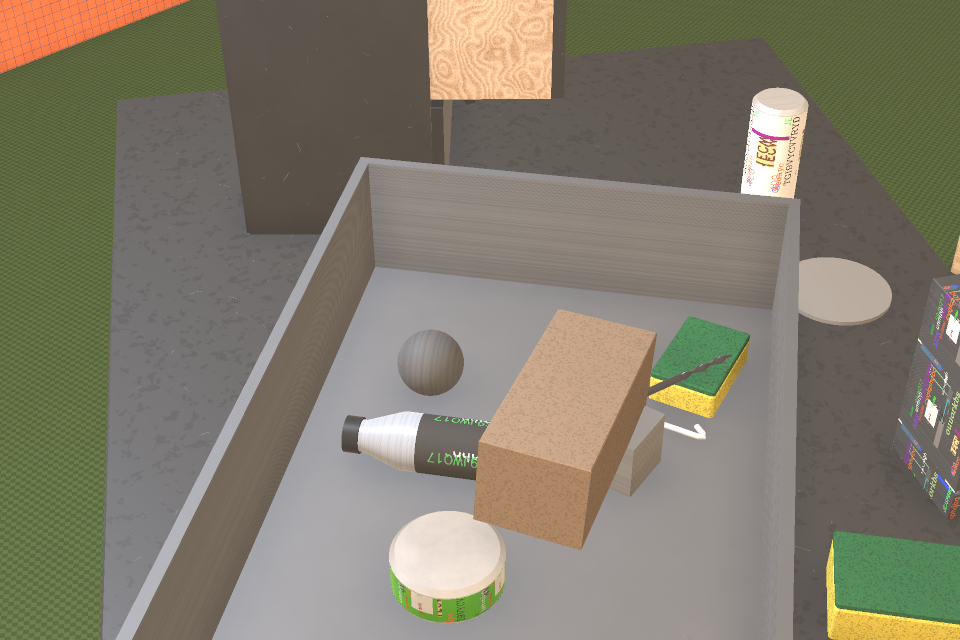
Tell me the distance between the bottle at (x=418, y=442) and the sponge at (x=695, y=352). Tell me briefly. It comes to 26.3cm.
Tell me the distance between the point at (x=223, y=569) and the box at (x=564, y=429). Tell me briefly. It comes to 26.5cm.
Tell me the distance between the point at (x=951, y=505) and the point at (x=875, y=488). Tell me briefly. It comes to 6.1cm.
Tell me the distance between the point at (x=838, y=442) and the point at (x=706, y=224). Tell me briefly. It comes to 23.0cm.
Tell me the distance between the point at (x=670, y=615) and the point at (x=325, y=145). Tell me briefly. It comes to 57.9cm.
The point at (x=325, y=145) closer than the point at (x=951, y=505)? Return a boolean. False
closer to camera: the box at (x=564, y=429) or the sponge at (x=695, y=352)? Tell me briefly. The box sits closer.
